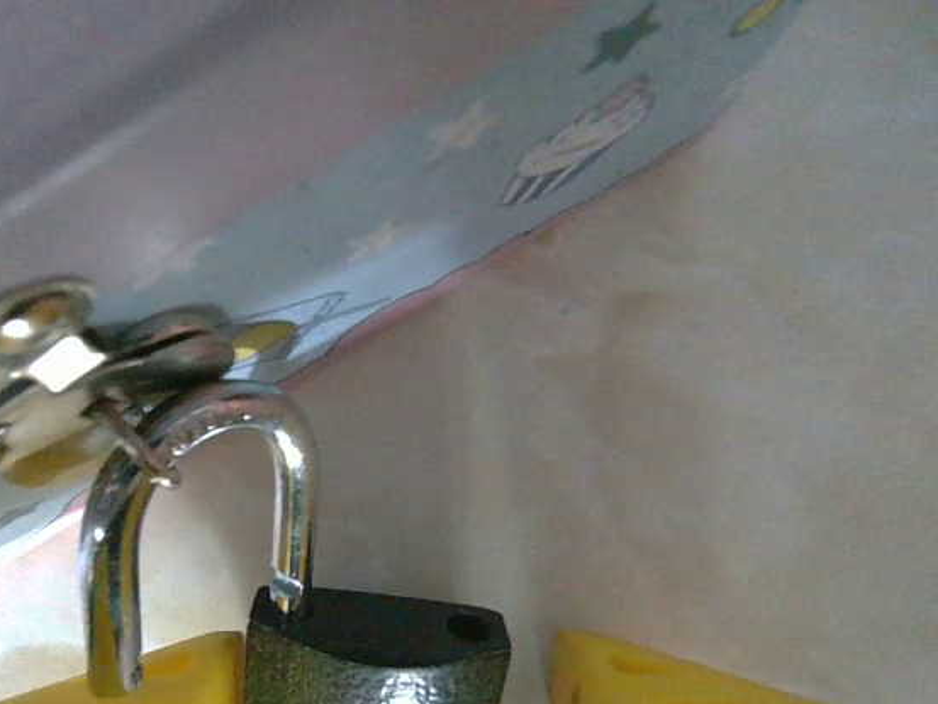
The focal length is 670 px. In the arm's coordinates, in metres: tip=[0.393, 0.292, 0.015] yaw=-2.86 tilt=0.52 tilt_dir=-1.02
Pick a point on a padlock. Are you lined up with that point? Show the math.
Padlock: pixel (370, 687)
Going straight down, the gripper lands at: (400, 666)
Offset right in the image ≈ -0.001 m
Offset up in the image ≈ 0.003 m
Image right, in the arm's axes = (cos(yaw), sin(yaw)) = (cos(-2.86), sin(-2.86)) = (-0.961, -0.278)
Image up, in the arm's axes = (-sin(yaw), cos(yaw)) = (0.278, -0.961)
Move = offset right · image right + offset up · image up = -0.001 · (-0.961, -0.278) + 0.003 · (0.278, -0.961) = (0.002, -0.003) m
Target = tip + move = (0.393, 0.292) + (0.002, -0.003) = (0.395, 0.289) m
Length of the move = √(0.002² + (-0.003)²) = 0.004 m
Lined up (within 0.02 m)? 0.004 < 0.02, so yes
